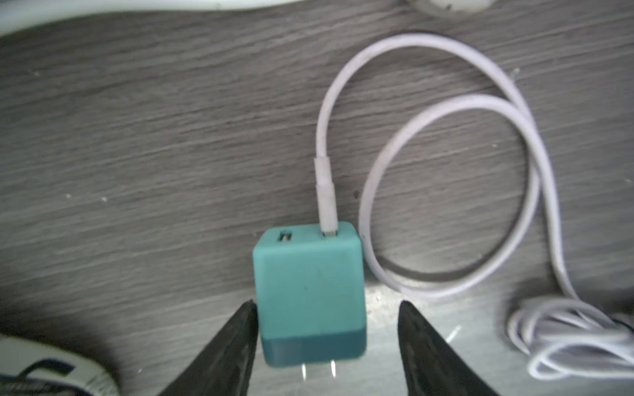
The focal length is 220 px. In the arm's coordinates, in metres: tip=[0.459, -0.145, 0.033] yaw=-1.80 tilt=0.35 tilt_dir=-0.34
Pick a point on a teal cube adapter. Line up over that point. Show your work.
Teal cube adapter: pixel (308, 291)
Where the gripper would land: (322, 316)
Offset right in the image ≈ -0.005 m
Offset up in the image ≈ 0.021 m
Image right, in the arm's axes = (cos(yaw), sin(yaw)) = (cos(-1.80), sin(-1.80)) = (-0.227, -0.974)
Image up, in the arm's axes = (-sin(yaw), cos(yaw)) = (0.974, -0.227)
Move = offset right × image right + offset up × image up = -0.005 × (-0.227, -0.974) + 0.021 × (0.974, -0.227) = (0.022, 0.000) m
New position = tip + move = (0.459, -0.145) + (0.022, 0.000) = (0.481, -0.145) m
Length of the move = √(0.022² + 0.000²) = 0.022 m
Already lined up (within 0.02 m)? 0.022 ≥ 0.02, so no
